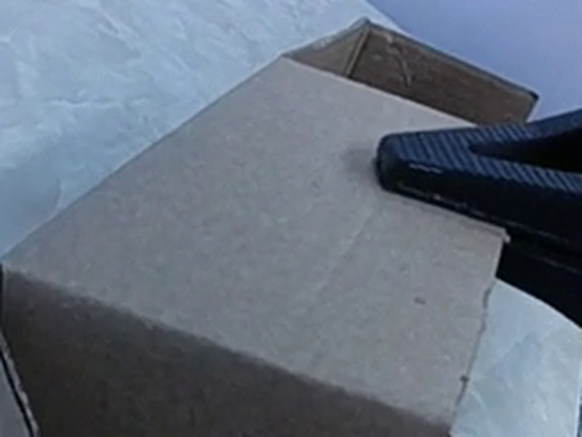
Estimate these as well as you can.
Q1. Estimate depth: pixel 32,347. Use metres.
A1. 0.094 metres

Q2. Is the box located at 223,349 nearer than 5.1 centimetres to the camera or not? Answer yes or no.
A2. no

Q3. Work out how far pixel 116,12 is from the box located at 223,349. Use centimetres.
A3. 34.0 centimetres

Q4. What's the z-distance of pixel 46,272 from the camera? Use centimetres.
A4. 9.3 centimetres

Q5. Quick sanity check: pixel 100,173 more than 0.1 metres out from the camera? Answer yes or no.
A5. yes

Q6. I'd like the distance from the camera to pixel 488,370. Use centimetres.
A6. 36.0 centimetres

